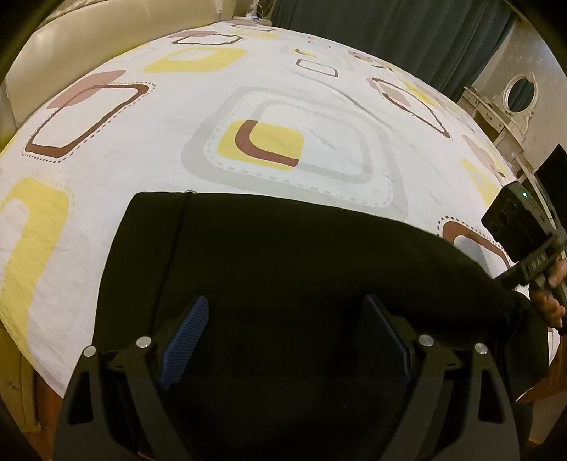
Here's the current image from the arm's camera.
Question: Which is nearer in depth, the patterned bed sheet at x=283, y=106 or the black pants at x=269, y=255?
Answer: The black pants.

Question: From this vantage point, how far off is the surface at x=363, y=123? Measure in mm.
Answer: 282 millimetres.

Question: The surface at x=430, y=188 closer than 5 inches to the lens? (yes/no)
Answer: No.

